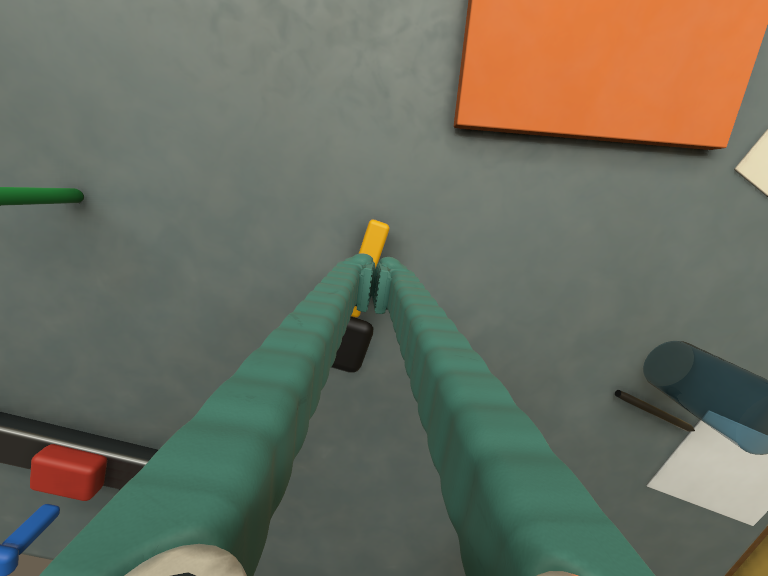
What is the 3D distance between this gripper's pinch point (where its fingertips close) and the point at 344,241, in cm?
10.8

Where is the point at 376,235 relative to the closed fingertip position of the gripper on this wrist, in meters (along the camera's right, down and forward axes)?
(0.001, -0.052, 0.054)

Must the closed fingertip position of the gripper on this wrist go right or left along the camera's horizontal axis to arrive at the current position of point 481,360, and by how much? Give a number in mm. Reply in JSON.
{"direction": "right", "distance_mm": 48}

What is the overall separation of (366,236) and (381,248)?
0.02 metres

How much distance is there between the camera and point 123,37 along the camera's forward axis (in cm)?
32.7

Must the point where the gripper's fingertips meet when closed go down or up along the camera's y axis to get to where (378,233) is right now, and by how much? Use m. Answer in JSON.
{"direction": "up", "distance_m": 0.054}

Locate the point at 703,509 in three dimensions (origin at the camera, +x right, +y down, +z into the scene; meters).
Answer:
(0.517, 0.358, 0.528)

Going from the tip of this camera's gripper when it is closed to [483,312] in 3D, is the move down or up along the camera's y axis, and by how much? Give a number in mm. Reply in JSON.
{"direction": "down", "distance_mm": 37}

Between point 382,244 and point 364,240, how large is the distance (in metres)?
0.02

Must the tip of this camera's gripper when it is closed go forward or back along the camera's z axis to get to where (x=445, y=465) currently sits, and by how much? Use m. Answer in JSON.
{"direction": "back", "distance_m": 0.203}

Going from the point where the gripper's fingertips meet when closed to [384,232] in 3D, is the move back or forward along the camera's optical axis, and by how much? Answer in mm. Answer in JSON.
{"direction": "forward", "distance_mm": 53}

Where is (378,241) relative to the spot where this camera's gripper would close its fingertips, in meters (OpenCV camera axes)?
(0.003, -0.046, 0.056)

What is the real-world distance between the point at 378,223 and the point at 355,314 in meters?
0.11

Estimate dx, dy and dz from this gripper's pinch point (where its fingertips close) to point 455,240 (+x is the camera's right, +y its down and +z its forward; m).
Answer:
(0.096, -0.052, 0.091)

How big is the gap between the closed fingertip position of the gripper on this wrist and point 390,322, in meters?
0.13

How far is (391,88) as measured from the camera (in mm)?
347

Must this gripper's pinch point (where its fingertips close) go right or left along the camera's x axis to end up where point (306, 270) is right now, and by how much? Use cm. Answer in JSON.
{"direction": "left", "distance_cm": 8.5}

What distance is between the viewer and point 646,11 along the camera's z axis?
31.9 centimetres

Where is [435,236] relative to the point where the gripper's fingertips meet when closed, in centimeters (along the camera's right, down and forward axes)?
(7.1, -5.6, 8.9)

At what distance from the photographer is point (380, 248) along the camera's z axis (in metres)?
0.36
